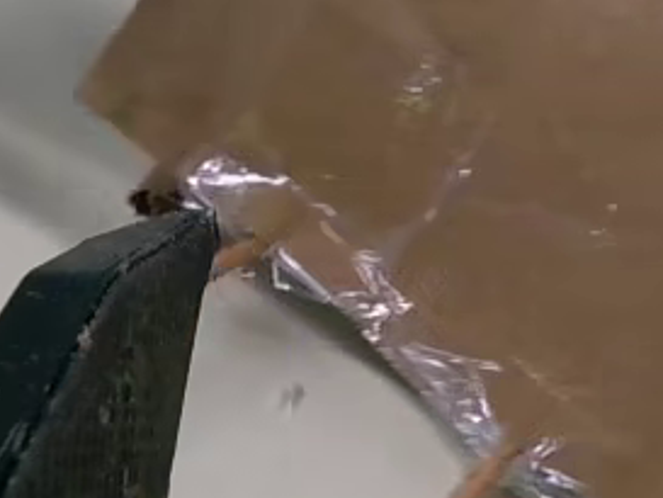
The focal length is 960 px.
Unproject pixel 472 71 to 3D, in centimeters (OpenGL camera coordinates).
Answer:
(3.3, 4.1, -22.0)

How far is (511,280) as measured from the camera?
21.3 cm

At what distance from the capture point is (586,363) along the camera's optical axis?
0.20 meters

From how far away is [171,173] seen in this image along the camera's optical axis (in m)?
0.25

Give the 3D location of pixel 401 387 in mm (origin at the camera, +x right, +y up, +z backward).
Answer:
(18, -33, -233)

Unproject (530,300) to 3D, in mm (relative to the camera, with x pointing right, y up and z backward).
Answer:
(44, -11, -210)

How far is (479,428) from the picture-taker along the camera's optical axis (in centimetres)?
21.5

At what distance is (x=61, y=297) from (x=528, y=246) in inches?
5.85

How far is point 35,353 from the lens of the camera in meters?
0.07

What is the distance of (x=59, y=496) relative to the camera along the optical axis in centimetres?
6.8

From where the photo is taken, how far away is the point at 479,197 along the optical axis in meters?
0.22

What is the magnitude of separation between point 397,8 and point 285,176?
50mm

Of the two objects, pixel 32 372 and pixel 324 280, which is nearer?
pixel 32 372

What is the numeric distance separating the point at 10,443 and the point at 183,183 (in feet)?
0.62

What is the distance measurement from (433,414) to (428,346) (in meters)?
0.02

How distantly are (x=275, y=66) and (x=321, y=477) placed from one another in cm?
9.9

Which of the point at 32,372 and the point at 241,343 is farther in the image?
the point at 241,343

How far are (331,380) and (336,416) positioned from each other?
0.01 meters

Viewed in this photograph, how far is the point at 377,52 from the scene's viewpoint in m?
0.23

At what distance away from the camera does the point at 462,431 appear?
218 mm
